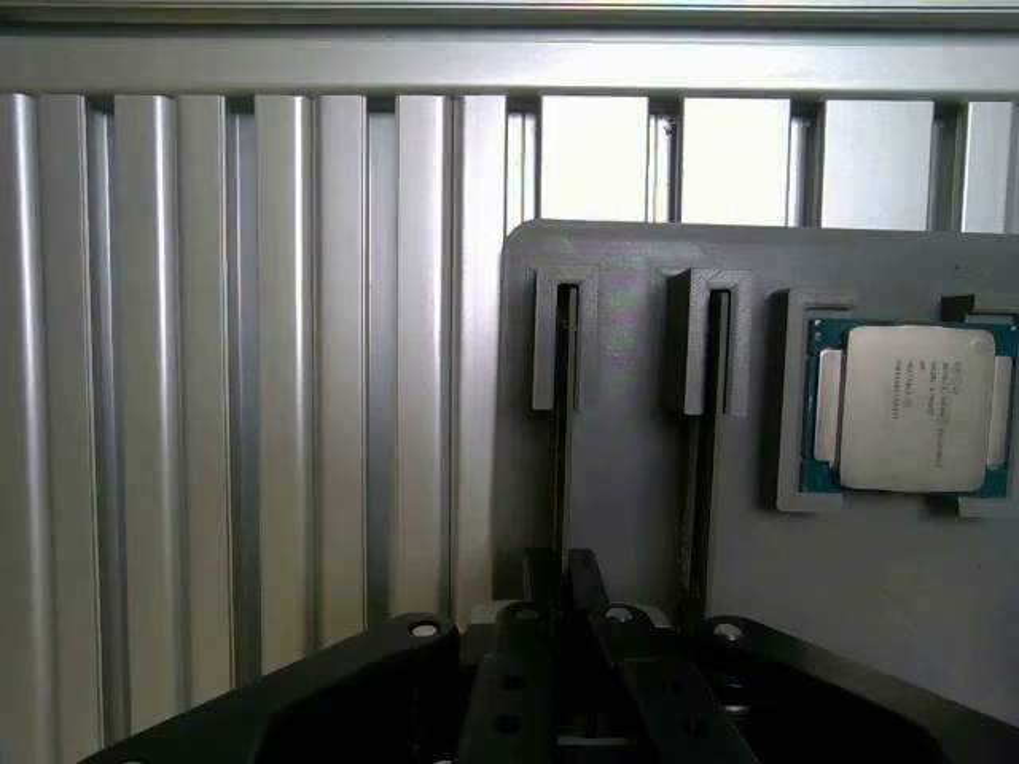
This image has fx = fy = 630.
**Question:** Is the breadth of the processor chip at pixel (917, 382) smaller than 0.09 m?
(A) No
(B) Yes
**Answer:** B

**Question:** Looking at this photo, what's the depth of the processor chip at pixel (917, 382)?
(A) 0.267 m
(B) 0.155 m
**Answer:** B

